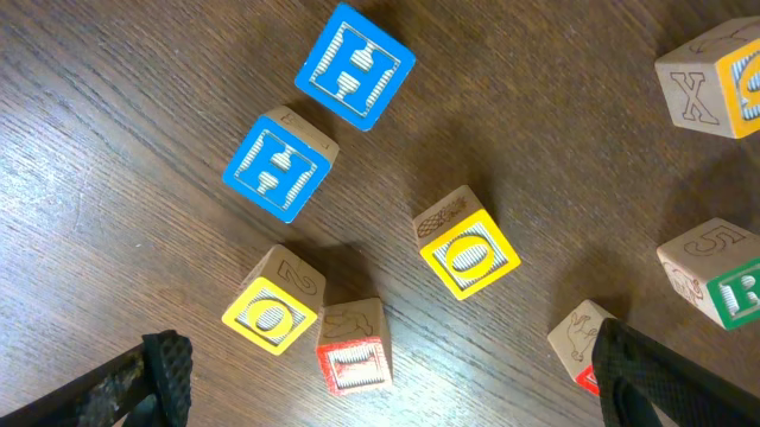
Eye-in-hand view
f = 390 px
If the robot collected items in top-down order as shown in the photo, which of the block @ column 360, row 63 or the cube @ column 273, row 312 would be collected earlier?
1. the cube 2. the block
2. the block

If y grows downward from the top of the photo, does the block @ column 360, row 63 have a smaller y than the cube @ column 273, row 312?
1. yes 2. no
1. yes

